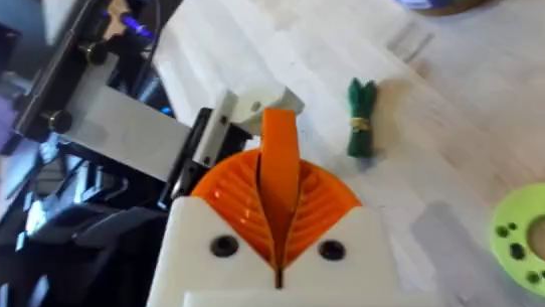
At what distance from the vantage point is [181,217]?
0.15m

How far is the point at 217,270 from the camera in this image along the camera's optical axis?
0.13 meters

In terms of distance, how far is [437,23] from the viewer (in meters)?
0.43

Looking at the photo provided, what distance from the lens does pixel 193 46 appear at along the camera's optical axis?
78.9cm

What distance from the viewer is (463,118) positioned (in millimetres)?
376

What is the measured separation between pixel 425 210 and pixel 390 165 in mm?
64

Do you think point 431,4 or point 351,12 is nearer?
point 431,4

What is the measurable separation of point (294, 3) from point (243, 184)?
51.6cm

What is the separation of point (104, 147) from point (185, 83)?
47.7cm

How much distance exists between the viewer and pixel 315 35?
555mm

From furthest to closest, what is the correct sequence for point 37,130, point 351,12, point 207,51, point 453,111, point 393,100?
1. point 207,51
2. point 351,12
3. point 393,100
4. point 453,111
5. point 37,130

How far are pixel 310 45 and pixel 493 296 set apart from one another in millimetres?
395

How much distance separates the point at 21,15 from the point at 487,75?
8.851 ft

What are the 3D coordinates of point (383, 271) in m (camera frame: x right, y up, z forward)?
(0.040, -0.042, 0.131)

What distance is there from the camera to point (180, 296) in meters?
0.12

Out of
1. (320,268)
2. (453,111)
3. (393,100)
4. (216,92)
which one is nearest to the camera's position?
(320,268)

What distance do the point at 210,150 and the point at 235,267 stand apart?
0.20 metres

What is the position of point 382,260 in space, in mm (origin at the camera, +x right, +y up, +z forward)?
(41, -40, 137)

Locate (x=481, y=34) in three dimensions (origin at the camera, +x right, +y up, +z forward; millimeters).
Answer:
(221, 126, 392)

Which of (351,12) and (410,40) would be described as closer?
(410,40)

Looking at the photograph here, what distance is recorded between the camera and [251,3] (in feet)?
2.27

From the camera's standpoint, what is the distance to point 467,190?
1.155 feet
